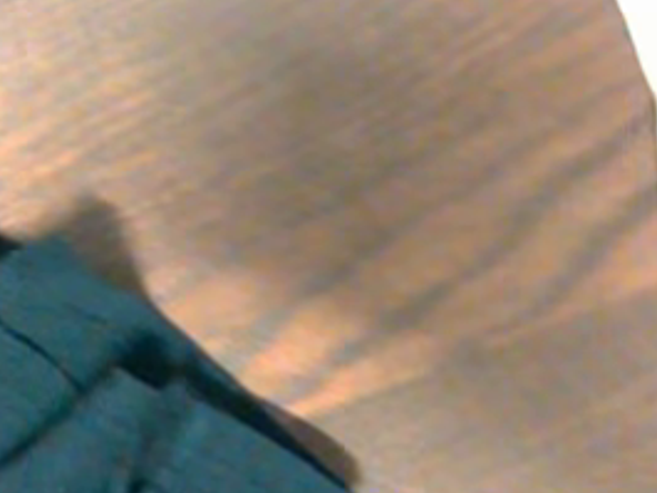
the point at (539, 80) camera distance: 28 cm
the point at (207, 308) distance to camera: 26 cm
far object the point at (187, 45) vs the point at (638, 484): the point at (187, 45)
the point at (241, 194) observed depth: 27 cm
the point at (152, 216) distance to camera: 27 cm
the point at (177, 120) distance from viewpoint: 28 cm
Euclidean the point at (177, 120)–the point at (187, 45): 3 cm
the point at (638, 484) / the point at (207, 308) distance: 14 cm
